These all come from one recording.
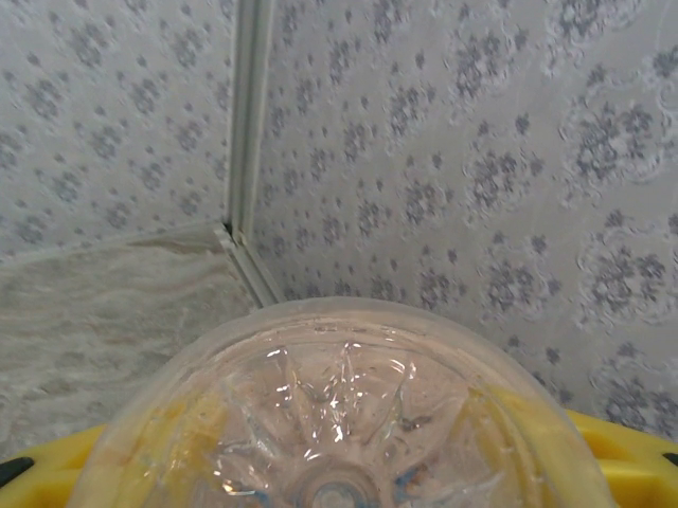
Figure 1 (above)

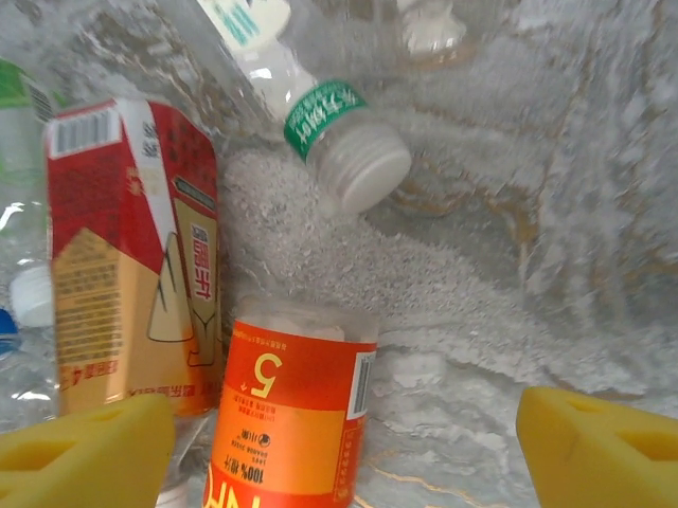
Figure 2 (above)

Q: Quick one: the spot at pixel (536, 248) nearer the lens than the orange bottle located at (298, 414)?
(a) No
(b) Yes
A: (a)
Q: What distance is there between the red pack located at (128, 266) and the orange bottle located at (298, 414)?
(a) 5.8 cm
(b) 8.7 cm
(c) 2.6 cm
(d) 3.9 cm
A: (b)
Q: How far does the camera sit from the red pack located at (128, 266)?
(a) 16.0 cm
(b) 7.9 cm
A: (a)
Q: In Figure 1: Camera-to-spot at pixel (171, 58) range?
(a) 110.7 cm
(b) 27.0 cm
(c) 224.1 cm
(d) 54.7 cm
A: (d)
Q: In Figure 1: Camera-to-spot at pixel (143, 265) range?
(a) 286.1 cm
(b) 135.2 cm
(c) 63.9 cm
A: (c)
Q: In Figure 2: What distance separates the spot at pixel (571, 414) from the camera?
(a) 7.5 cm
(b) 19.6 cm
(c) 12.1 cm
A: (a)
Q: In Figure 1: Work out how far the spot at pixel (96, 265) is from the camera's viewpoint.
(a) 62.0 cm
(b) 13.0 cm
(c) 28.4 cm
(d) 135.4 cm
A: (a)
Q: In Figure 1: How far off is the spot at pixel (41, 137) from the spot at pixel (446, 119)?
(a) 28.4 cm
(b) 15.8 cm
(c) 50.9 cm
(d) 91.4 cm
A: (c)
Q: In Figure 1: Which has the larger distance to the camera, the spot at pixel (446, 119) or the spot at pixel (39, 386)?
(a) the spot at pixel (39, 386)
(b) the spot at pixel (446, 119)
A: (a)
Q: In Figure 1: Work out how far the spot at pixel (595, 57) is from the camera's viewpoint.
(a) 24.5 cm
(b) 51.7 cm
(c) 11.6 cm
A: (a)
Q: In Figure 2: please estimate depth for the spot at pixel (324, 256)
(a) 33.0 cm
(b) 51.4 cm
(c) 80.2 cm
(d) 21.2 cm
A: (d)
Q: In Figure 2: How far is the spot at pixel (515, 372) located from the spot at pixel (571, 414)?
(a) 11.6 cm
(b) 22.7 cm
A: (a)
